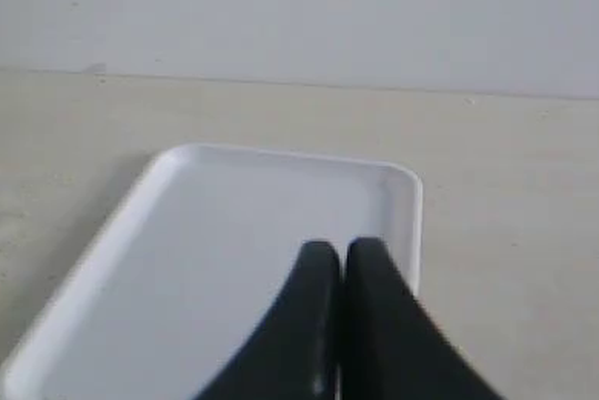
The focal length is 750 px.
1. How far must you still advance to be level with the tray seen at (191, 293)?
0.27 meters.
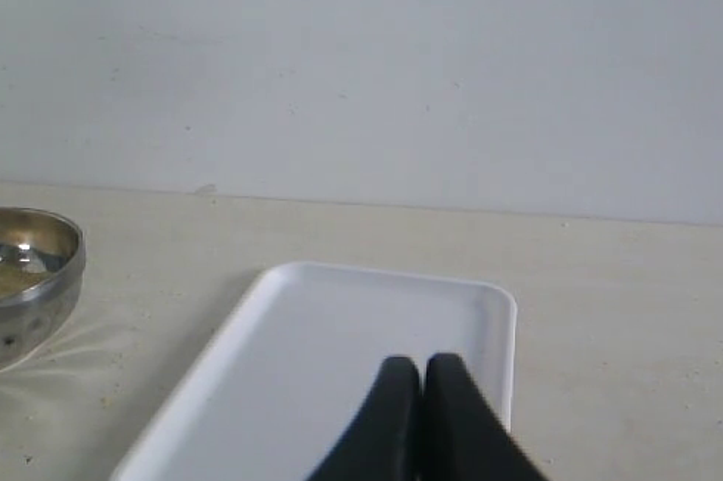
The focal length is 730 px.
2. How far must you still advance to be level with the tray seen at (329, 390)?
0.28 meters.
